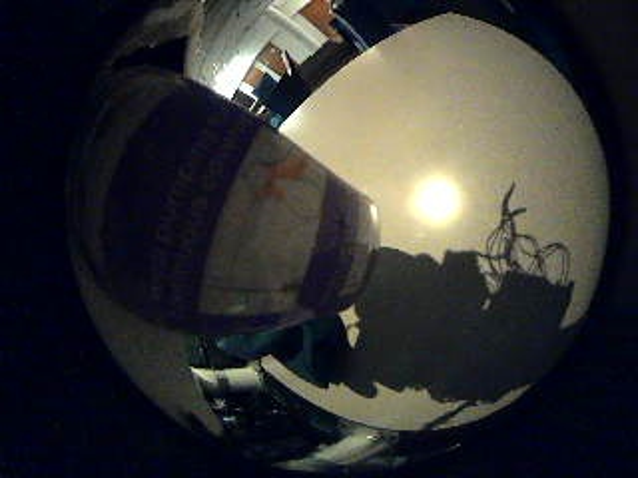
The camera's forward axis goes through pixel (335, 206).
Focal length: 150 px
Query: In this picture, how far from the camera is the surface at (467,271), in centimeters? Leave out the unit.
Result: 9.5
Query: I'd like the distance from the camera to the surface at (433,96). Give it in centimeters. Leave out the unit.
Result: 16.4
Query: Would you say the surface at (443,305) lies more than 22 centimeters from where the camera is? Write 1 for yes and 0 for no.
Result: 0
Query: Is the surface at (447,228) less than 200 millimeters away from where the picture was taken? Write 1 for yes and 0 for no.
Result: 1
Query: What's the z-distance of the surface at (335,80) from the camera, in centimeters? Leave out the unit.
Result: 38.6
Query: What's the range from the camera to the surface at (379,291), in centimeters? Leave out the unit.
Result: 14.2
